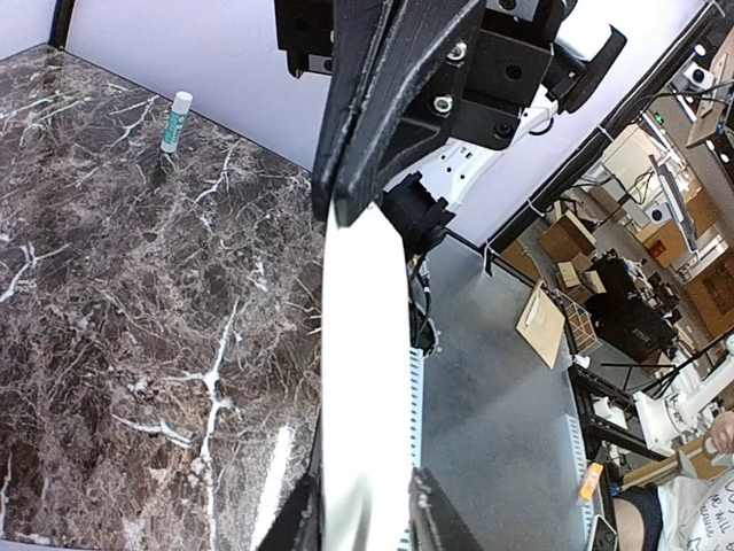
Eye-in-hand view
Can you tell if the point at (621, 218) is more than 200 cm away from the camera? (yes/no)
Yes.
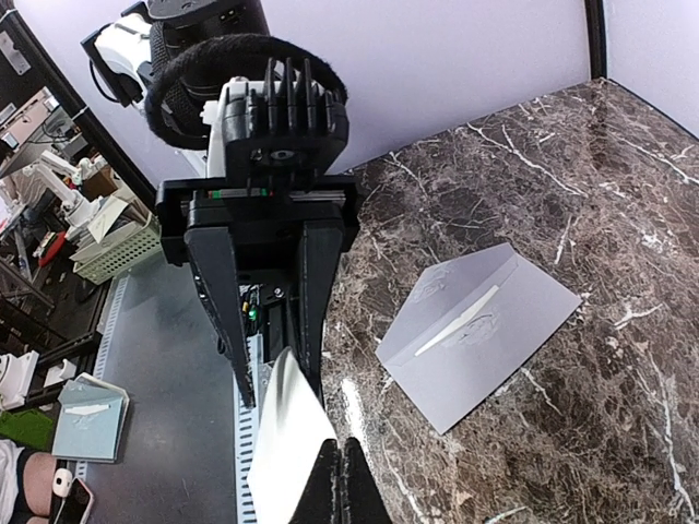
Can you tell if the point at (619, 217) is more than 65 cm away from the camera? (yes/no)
No.
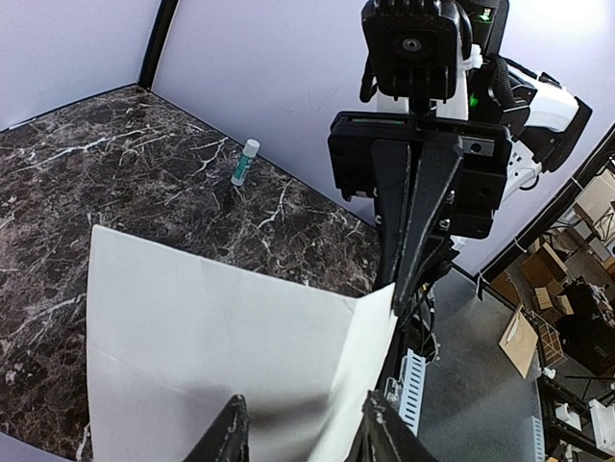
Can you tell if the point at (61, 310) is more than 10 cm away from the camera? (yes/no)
Yes.
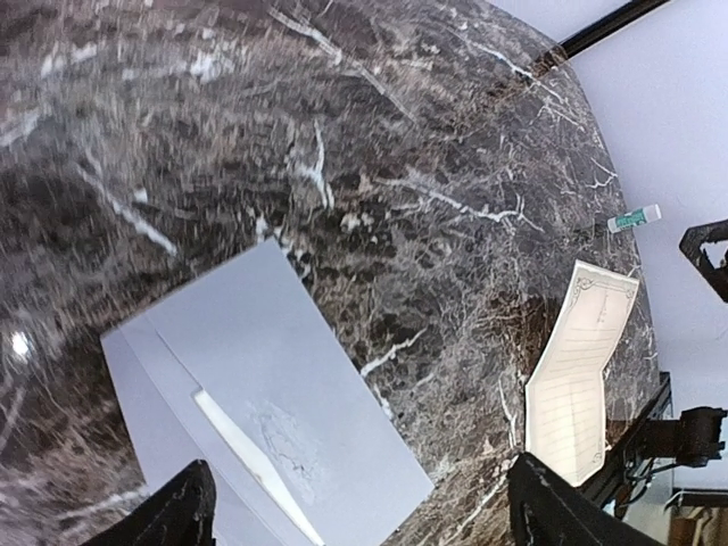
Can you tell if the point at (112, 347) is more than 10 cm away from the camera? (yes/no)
Yes.
